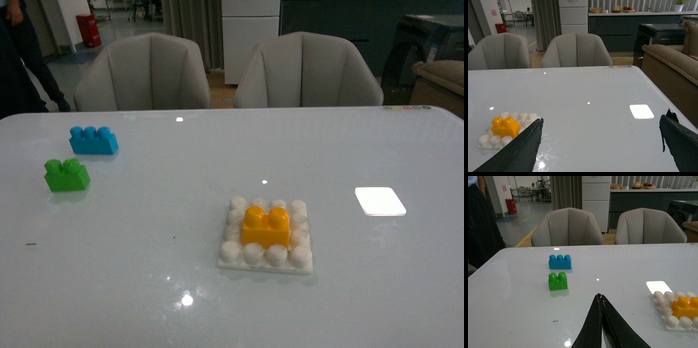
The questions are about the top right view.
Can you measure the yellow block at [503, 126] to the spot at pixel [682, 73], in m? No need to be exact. 1.21 m
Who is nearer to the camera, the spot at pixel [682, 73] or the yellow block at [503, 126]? the yellow block at [503, 126]
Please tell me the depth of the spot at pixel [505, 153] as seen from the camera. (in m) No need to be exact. 0.07 m
